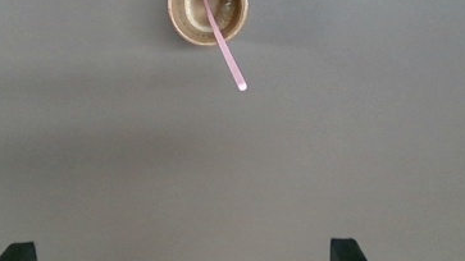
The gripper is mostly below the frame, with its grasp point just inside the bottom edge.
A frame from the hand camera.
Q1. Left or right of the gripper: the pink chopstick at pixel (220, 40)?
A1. right

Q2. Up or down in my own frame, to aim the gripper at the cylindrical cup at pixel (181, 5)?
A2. up

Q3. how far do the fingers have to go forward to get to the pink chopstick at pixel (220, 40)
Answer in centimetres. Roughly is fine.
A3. 35

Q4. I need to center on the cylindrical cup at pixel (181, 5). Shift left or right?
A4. left

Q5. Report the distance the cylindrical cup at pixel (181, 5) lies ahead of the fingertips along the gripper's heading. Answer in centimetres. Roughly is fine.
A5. 40

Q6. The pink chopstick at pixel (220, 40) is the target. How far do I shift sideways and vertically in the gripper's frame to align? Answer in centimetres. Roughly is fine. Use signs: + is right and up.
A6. (2, 5)

